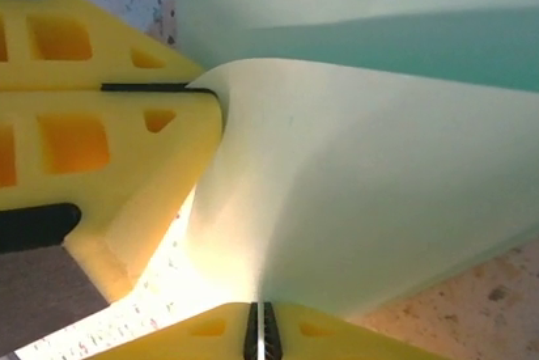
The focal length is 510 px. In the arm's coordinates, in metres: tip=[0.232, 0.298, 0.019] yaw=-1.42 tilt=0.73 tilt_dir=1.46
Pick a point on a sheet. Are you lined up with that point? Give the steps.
Sheet: at (423, 198)
Where the gripper would land, going straight down: (298, 301)
Error right in the image: about 0.023 m
Error up in the image: about 0.028 m
Image right, in the arm's axes = (cos(yaw), sin(yaw)) = (cos(-1.42), sin(-1.42)) = (0.150, -0.989)
Image up, in the arm's axes = (-sin(yaw), cos(yaw)) = (0.989, 0.150)
Move = error right * image right + error up * image up = 0.023 * (0.150, -0.989) + 0.028 * (0.989, 0.150) = (0.031, -0.019) m
Target = tip + move = (0.232, 0.298) + (0.031, -0.019) = (0.263, 0.279) m
Distance to move = sqrt(0.031^2 + (-0.019)^2) = 0.036 m
Lined up (within 0.02 m)? 0.036 >= 0.02, so no
